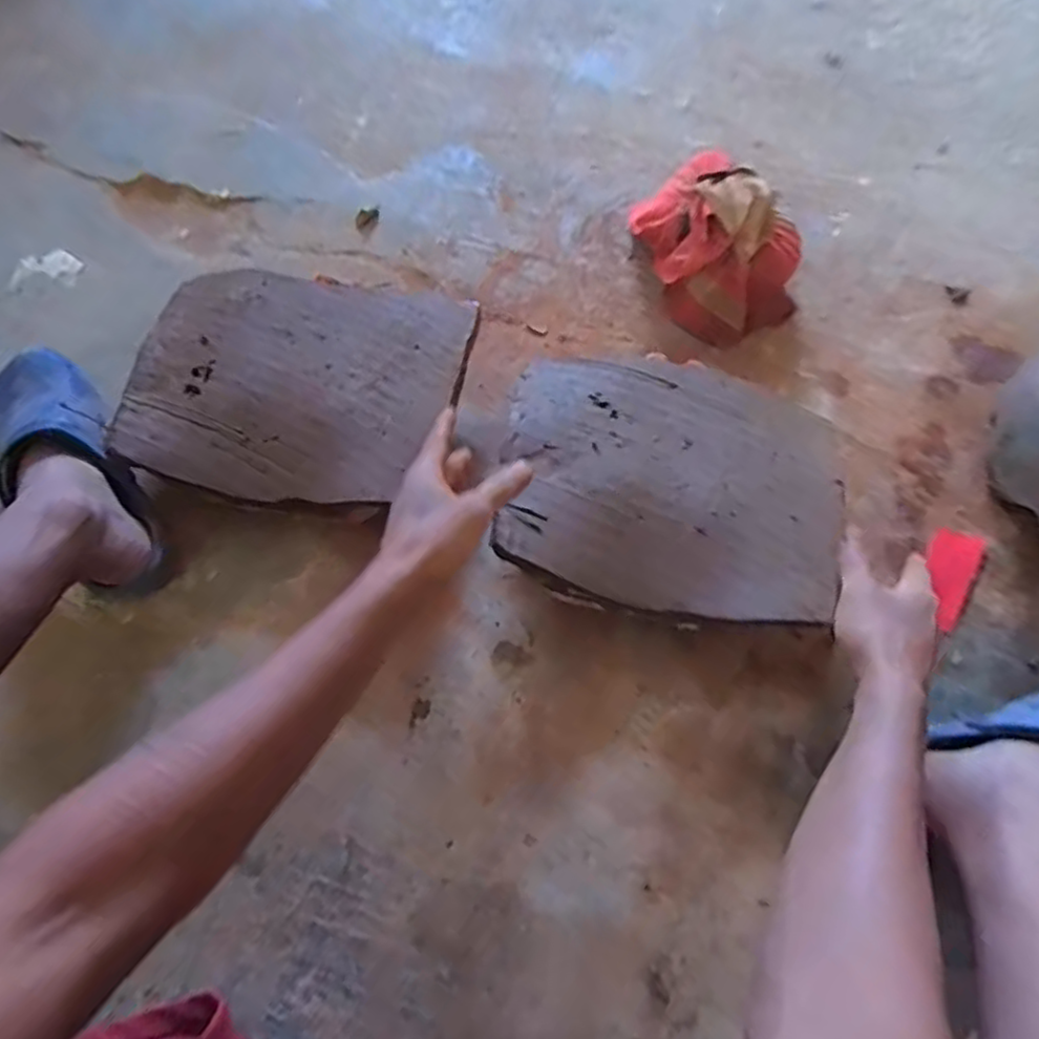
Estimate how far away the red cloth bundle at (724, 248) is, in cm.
76.5
